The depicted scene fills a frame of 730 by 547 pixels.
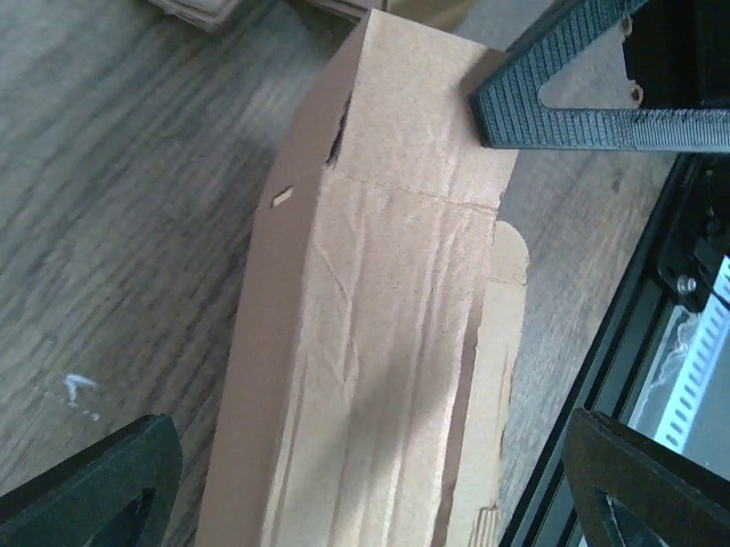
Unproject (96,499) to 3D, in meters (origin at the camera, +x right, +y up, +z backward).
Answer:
(-0.041, -0.033, -0.066)

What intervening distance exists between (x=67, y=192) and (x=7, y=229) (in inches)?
1.08

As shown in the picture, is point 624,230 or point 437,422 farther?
point 624,230

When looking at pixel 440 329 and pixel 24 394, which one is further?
pixel 24 394

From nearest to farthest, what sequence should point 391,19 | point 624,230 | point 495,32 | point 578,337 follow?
1. point 391,19
2. point 495,32
3. point 578,337
4. point 624,230

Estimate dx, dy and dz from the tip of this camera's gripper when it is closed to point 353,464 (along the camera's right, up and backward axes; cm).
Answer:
(-0.5, -1.3, -1.8)

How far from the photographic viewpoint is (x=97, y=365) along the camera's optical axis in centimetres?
19.6

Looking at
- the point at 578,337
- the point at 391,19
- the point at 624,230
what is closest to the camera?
the point at 391,19

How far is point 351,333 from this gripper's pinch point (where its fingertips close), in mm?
28

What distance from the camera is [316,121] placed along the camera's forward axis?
0.133 metres

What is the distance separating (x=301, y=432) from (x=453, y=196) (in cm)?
7.1

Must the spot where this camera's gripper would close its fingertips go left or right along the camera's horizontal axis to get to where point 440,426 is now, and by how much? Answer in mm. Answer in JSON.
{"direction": "right", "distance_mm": 18}

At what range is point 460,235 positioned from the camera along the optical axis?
0.119m

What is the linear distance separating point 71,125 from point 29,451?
0.140 meters

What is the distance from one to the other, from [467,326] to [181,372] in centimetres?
14.9

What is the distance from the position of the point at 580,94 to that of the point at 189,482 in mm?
353

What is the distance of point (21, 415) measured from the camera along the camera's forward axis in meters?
0.184

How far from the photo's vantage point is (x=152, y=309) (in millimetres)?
206

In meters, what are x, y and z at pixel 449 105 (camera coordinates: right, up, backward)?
(0.020, 0.043, -0.112)

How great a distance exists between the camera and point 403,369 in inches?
4.55

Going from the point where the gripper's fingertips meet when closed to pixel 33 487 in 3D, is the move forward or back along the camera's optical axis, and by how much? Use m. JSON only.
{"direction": "back", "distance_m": 0.033}

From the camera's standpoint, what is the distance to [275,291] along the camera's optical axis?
13.7cm

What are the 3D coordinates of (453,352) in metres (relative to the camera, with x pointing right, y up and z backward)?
(0.022, -0.020, -0.119)

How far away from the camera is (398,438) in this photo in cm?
11.5

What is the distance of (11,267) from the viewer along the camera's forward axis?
0.184 metres

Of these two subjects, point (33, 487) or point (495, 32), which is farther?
point (495, 32)

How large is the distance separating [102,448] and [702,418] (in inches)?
17.73
